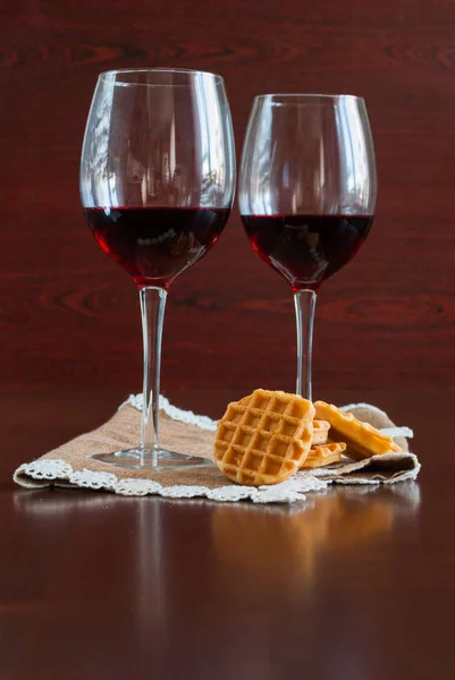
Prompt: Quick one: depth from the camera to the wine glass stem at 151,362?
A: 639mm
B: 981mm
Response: B

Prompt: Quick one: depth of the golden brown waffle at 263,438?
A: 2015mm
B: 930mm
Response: B

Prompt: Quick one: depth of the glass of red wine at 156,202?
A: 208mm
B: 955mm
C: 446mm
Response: B

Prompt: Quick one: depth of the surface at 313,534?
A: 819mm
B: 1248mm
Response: A

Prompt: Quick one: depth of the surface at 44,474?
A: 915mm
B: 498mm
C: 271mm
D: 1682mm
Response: A

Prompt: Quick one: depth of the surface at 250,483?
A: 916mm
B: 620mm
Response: A

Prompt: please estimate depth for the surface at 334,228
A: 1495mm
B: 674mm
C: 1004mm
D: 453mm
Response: C

